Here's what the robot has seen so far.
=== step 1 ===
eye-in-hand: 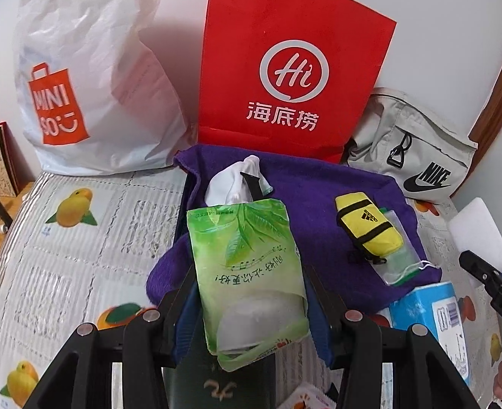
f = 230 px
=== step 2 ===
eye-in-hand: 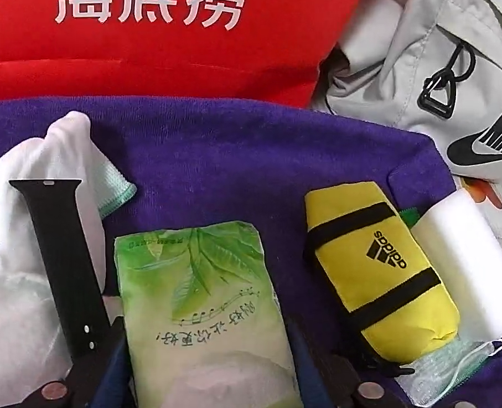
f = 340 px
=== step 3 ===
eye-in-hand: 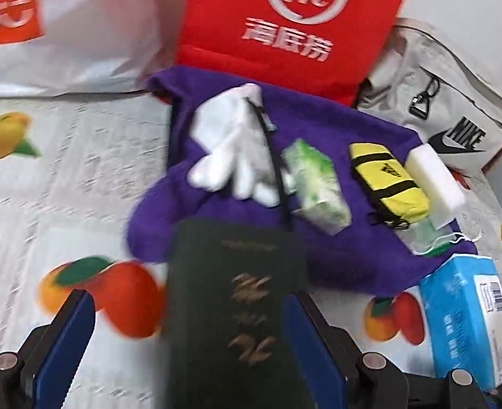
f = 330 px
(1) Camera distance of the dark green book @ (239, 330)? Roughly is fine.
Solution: approx. 150 mm
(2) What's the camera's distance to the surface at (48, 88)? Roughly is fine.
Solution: approx. 254 mm
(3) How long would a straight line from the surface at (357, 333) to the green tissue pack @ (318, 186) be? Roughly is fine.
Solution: approx. 123 mm
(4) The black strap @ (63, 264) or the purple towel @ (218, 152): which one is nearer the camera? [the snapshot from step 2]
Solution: the black strap
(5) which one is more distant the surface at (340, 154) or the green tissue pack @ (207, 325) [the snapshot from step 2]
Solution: the surface at (340, 154)
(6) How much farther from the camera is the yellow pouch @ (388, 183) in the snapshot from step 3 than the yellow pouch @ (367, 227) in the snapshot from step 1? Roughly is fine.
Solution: 51 mm
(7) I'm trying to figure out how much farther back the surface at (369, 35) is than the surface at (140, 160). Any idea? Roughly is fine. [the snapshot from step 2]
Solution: approx. 30 mm
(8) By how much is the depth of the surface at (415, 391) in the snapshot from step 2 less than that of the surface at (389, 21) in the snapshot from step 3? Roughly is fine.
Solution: 152 mm
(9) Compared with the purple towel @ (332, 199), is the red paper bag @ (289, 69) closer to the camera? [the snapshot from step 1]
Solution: yep
